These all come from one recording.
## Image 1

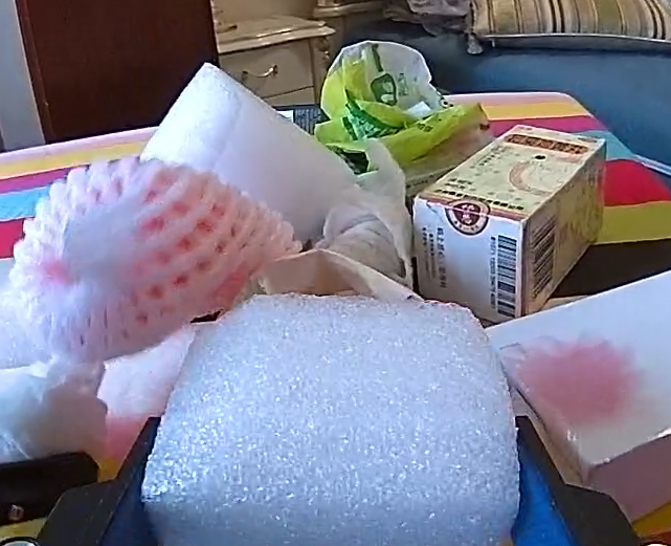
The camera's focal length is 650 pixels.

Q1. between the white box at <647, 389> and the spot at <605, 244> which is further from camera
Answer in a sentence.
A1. The spot at <605, 244> is the farther one.

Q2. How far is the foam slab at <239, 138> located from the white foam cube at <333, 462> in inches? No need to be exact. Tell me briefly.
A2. Approximately 7 inches.

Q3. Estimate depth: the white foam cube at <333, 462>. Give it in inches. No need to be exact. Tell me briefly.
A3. 4 inches or so.

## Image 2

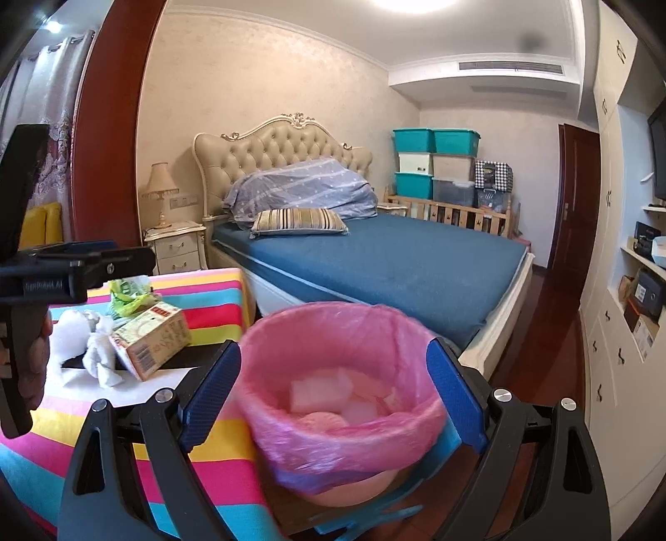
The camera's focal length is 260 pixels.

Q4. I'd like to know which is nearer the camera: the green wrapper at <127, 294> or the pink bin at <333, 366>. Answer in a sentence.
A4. The green wrapper is nearer the lens.

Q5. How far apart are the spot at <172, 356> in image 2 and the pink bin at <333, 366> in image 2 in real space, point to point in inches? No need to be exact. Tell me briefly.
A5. Close to 9 inches.

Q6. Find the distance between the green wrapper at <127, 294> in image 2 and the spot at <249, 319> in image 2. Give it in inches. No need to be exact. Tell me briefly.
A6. Around 9 inches, point to point.

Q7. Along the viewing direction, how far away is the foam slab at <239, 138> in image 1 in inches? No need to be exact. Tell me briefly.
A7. Maybe 10 inches.

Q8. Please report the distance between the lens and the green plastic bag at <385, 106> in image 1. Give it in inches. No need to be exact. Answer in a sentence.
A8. The camera is 13 inches from the green plastic bag at <385, 106> in image 1.

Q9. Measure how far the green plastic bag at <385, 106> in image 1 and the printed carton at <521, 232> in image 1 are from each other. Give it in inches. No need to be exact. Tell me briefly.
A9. 5 inches or so.

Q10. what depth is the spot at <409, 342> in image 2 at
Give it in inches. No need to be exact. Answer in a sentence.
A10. The depth is 13 inches.

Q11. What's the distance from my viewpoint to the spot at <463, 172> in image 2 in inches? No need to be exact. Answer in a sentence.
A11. It's 103 inches away.

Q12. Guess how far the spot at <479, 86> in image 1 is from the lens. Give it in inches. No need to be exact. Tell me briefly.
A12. Around 53 inches.

